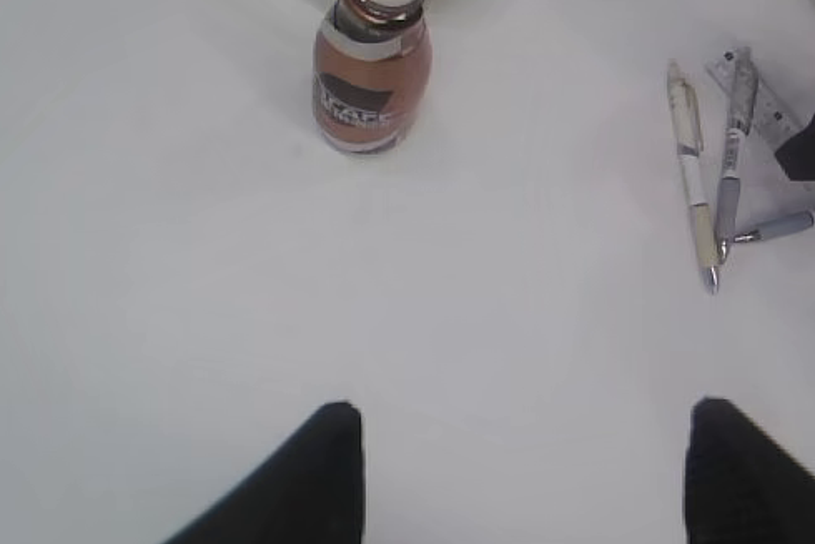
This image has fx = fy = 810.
Give me the in-plane correction for aiming the gripper at the bottle. (Unit: millimeters) Roughly is fine. Return JSON. Positive means right and down.
Answer:
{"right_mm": -66, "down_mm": -25}
Going 100 mm along the direction the fingers point: short of the bottle still? Return JSON.
Answer:
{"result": true}
